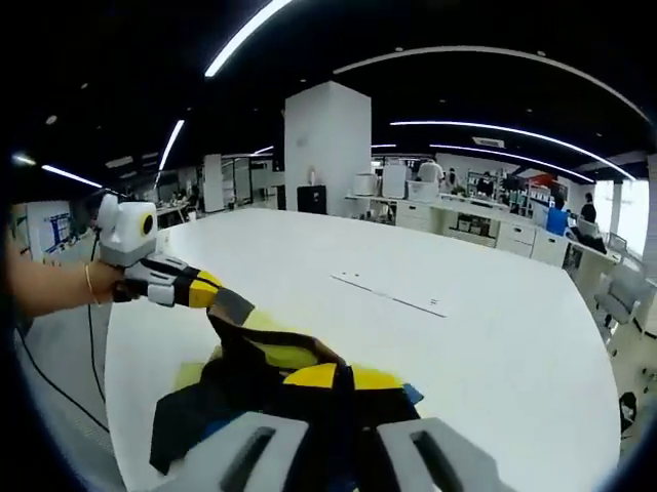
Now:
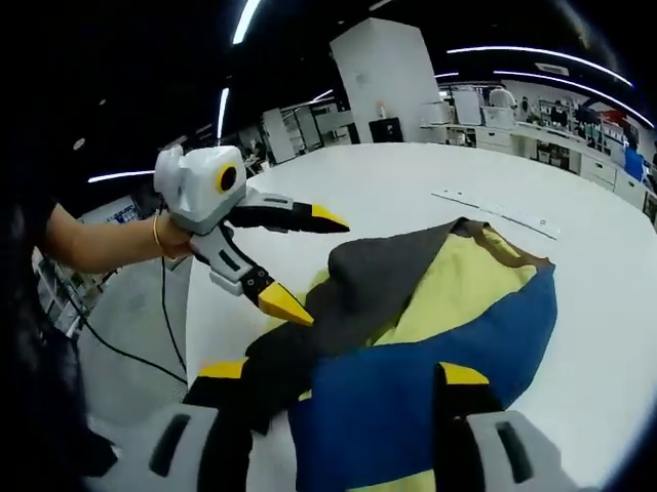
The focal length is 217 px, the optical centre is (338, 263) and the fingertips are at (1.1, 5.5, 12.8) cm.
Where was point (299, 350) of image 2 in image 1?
[197, 409]
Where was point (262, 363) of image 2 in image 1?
[169, 416]
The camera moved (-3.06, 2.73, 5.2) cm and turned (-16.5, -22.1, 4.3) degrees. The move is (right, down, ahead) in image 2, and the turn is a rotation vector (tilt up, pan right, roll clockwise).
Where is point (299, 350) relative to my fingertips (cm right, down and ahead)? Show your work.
Match in image 1: (197, 409)
Lens distortion: too large to triangulate
Depth by eye ~ 20.5 cm
Right of the camera ~ -4.0 cm
Down from the camera ~ 8.8 cm
From the fingertips = (right, down, depth) - fingertips = (-4.0, 8.8, 20.5) - (1.1, 5.5, 12.8) = (-5.1, 3.3, 7.7) cm
Between the fingers? no
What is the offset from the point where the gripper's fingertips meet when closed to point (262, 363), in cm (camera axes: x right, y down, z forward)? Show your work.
Match in image 1: (169, 416)
Lens distortion: too large to triangulate
Depth by eye ~ 20.2 cm
Right of the camera ~ -8.1 cm
Down from the camera ~ 10.6 cm
From the fingertips = (right, down, depth) - fingertips = (-8.1, 10.6, 20.2) - (1.1, 5.5, 12.8) = (-9.2, 5.1, 7.4) cm
Between the fingers? no
